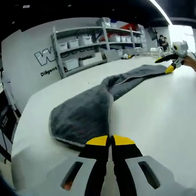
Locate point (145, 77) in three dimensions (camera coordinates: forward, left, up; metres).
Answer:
(0.366, -0.228, 0.101)

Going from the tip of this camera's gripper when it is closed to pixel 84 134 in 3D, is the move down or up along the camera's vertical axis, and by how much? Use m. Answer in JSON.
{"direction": "down", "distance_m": 0.029}

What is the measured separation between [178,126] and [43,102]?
59.8 cm

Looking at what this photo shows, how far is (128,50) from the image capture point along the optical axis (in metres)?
2.79

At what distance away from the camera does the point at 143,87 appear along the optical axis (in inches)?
11.52

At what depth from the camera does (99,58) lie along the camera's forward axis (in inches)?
100.61

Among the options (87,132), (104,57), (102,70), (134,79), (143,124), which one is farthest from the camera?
(104,57)

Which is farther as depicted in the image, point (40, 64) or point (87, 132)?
point (40, 64)

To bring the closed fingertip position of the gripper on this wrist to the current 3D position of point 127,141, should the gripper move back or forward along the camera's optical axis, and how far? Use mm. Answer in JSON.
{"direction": "back", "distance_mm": 37}

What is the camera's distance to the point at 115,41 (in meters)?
2.55

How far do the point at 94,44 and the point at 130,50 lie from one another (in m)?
1.57

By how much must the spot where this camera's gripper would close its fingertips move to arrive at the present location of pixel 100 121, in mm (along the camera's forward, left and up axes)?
(73, 8, -3)

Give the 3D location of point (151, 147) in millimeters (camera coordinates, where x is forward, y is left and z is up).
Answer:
(105, -85, -84)

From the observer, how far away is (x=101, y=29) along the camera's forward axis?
221.7 centimetres

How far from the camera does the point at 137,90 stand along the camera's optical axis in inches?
11.41

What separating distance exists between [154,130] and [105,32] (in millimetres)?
2853

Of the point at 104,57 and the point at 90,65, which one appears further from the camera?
the point at 104,57

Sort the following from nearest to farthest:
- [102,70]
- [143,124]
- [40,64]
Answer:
[143,124], [102,70], [40,64]

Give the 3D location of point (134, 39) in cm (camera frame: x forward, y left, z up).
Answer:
(299.8, -156.7, 264.6)

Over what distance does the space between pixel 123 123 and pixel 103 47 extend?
3.35 m

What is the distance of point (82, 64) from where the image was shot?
2357 millimetres

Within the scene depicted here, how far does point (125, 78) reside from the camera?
0.36m

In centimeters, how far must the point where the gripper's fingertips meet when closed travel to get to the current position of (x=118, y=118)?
7.9

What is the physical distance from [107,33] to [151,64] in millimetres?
3175

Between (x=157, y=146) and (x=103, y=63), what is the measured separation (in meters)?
3.13

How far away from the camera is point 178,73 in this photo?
1.083ft

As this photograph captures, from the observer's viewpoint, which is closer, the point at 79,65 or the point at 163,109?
the point at 163,109
